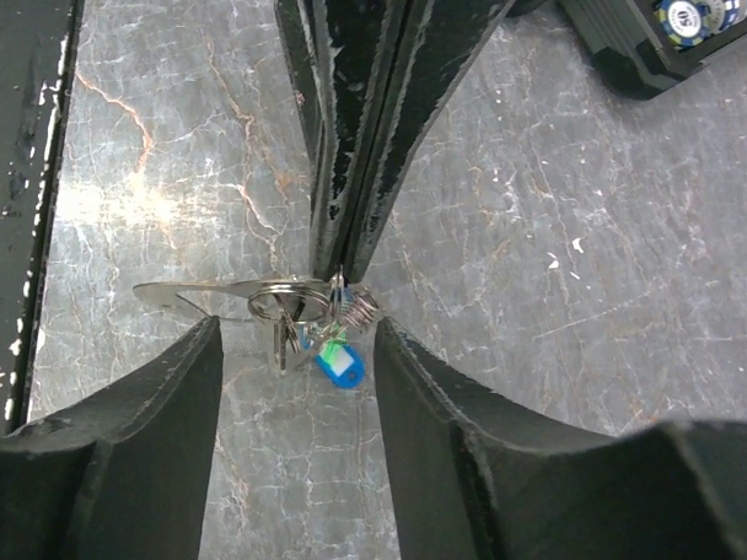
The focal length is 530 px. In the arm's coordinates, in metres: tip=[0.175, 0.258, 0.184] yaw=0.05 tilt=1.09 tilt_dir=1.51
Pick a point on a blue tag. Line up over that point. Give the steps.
Blue tag: pixel (344, 367)
Spot straight below the gripper: (297, 326)
Gap right in the image ≈ 0.062 m
Gap up in the image ≈ -0.010 m
Image right, in the arm's axes = (cos(yaw), sin(yaw)) = (cos(0.05), sin(0.05)) = (0.999, 0.050)
Image up, in the arm's axes = (-sin(yaw), cos(yaw)) = (-0.050, 0.999)
Move = gap right × image right + gap up × image up = 0.062 × (0.999, 0.050) + (-0.010) × (-0.050, 0.999) = (0.062, -0.007) m
Target = tip + move = (0.175, 0.258) + (0.062, -0.007) = (0.237, 0.251) m
Distance to move = √(0.062² + (-0.007)²) = 0.062 m
Already lined up (within 0.02 m)? 0.062 ≥ 0.02, so no
